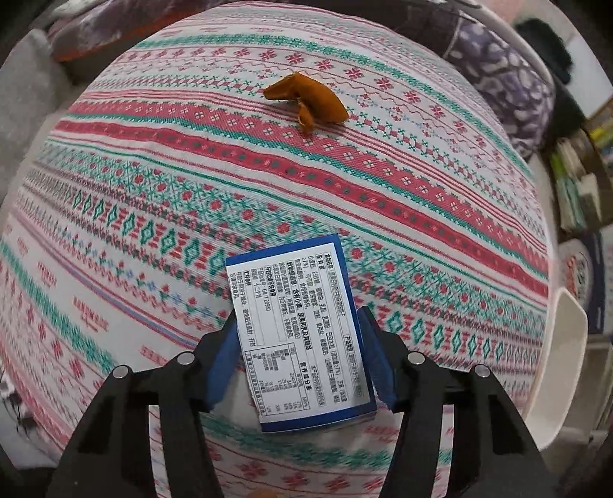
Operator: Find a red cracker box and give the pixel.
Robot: I don't see a red cracker box.
Operator: I'm trying to tell which is farther from the camera, the point at 127,239 or the orange peel.
Robot: As for the point at 127,239 and the orange peel, the farther away is the orange peel.
Operator: Is there a patterned tablecloth in this image? Answer yes or no.
Robot: Yes.
Operator: Would you say the point at 181,413 is behind the white printed label, depth-wise, from the camera's view? Answer yes or no.
Robot: No.
